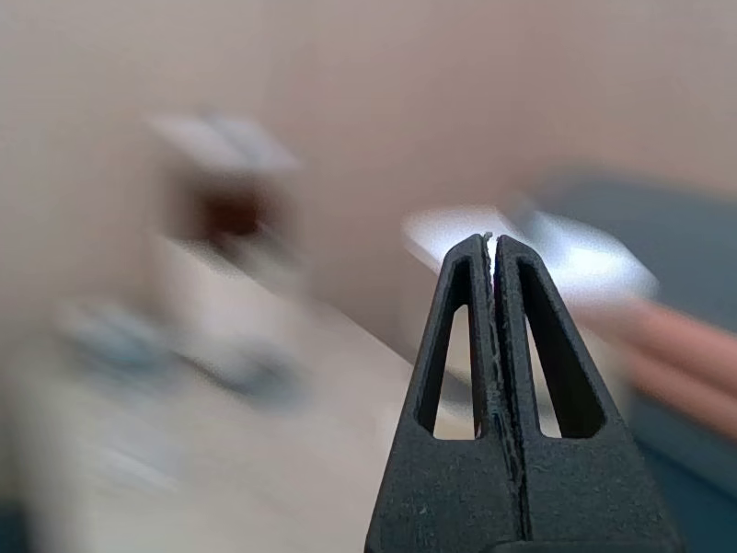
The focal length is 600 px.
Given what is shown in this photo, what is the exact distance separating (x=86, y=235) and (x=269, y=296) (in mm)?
390

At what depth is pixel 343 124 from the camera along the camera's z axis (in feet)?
4.668

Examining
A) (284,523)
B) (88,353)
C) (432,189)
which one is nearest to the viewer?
(284,523)

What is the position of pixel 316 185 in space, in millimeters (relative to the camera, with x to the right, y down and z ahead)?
(-119, -213, 1430)

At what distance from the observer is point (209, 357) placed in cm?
114.4

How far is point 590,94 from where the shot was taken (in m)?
1.426

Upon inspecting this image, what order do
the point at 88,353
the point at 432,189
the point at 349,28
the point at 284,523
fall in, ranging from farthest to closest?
the point at 432,189
the point at 349,28
the point at 88,353
the point at 284,523

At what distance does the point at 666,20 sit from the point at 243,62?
0.906 meters

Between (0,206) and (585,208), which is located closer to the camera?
(0,206)

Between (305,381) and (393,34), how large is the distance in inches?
32.62

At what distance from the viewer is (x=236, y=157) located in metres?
1.123

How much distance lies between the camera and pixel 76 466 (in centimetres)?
90.3

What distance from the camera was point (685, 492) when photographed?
4.025 ft

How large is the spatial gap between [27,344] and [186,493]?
58.2cm

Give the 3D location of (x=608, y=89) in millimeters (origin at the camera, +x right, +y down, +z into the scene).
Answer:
(573, -446, 1381)

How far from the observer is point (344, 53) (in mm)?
1362

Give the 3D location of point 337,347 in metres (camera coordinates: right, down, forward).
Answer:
(-0.062, 0.149, 1.269)

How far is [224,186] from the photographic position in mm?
1096

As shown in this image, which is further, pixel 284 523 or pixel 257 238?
pixel 257 238

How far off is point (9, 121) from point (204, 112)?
13.18 inches

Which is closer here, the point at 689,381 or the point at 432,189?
the point at 689,381

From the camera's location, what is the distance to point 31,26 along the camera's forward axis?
1.073m

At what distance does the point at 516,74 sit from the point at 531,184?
319 mm
